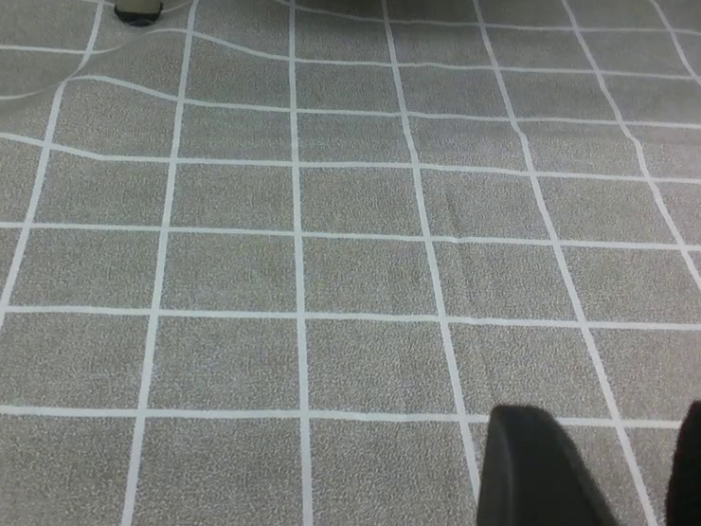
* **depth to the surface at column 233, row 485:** 9.3 in.
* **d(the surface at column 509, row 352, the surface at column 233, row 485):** 4.0 in.
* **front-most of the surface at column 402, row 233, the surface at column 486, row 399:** The surface at column 486, row 399.
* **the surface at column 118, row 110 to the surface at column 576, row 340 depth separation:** 2.2 in.
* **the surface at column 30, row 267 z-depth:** 11.1 in.
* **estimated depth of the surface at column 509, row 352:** 11.2 in.
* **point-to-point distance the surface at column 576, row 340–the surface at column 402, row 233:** 2.8 in.
